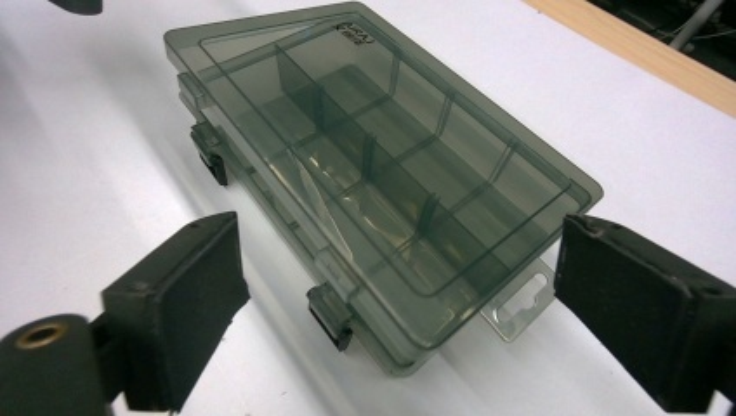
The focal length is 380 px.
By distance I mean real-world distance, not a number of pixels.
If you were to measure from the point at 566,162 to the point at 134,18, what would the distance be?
1.126 ft

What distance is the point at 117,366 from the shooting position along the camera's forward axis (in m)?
0.062

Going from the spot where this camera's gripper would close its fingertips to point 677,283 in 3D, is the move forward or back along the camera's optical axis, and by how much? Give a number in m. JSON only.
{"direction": "back", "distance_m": 0.046}

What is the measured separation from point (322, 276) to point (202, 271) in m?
0.090

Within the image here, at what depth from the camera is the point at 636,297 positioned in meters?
0.075

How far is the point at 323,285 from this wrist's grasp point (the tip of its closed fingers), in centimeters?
6.3

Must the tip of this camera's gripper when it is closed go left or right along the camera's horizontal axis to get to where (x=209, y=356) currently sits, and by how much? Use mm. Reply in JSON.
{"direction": "left", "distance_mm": 42}

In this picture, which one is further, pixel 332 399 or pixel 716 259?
pixel 716 259

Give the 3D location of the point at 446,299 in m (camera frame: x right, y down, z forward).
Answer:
(0.032, 0.036, 0.150)

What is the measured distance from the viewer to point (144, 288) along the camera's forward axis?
63 mm

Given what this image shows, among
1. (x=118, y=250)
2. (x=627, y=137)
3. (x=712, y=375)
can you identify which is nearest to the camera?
(x=712, y=375)

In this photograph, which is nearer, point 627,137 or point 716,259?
point 716,259

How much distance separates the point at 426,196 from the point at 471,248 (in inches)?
1.30

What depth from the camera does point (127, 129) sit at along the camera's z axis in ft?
0.806

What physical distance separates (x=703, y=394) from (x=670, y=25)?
6.359 ft

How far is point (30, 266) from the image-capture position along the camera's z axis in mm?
194

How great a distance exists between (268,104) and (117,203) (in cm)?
11.3

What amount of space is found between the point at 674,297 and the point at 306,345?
0.496 feet

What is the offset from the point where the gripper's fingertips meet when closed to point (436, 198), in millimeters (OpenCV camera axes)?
(24, -11, 69)

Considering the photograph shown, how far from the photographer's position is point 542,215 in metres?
0.177

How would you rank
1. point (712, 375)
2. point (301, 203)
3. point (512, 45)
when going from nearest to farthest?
1. point (712, 375)
2. point (301, 203)
3. point (512, 45)

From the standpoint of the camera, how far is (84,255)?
0.199 metres

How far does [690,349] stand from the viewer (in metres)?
0.064

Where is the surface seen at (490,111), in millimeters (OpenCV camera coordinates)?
(70, -54, 213)

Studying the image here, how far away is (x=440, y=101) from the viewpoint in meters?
0.238

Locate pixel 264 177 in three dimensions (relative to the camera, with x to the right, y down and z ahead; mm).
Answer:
(-47, -14, 173)

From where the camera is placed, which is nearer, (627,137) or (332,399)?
(332,399)
